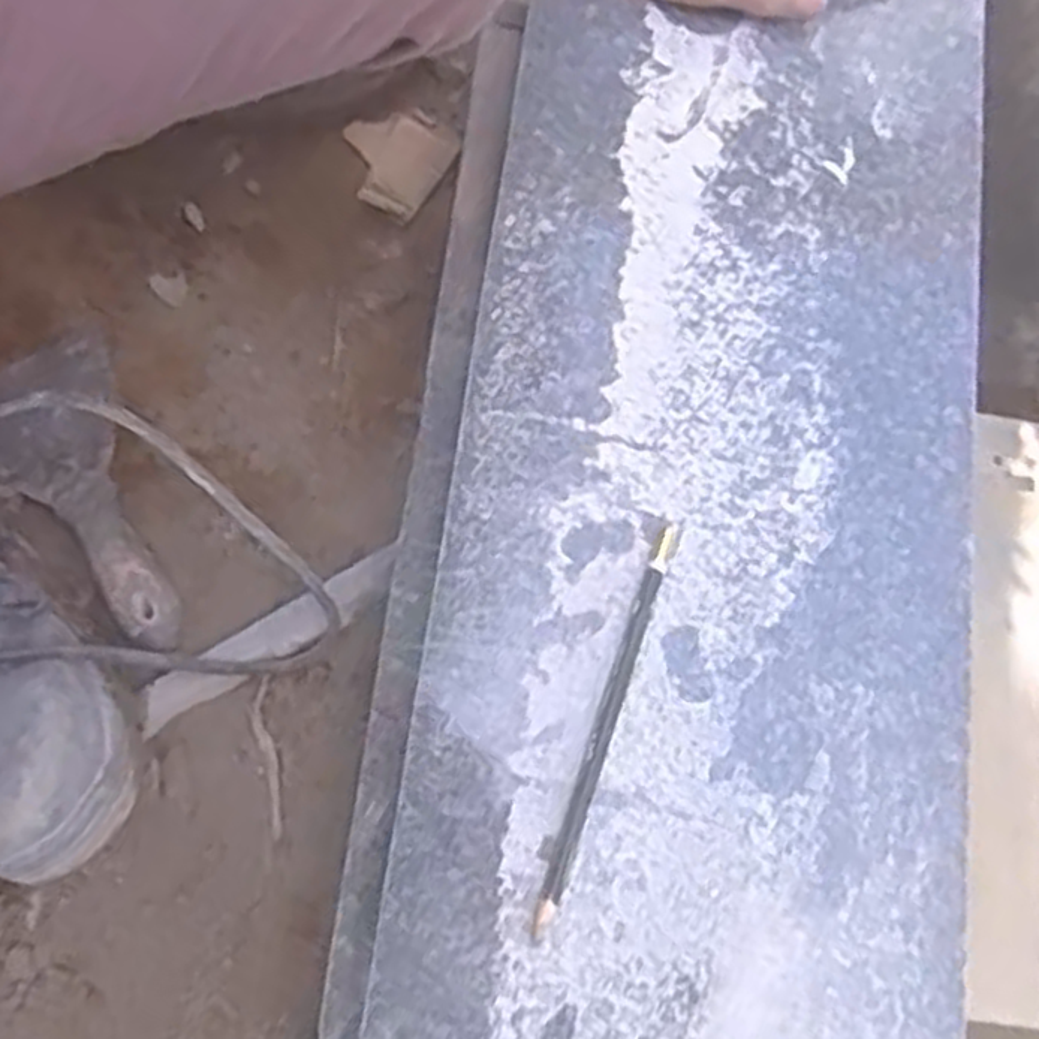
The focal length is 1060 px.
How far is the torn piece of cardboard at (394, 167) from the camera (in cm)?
66.4
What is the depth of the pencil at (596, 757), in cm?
40.6
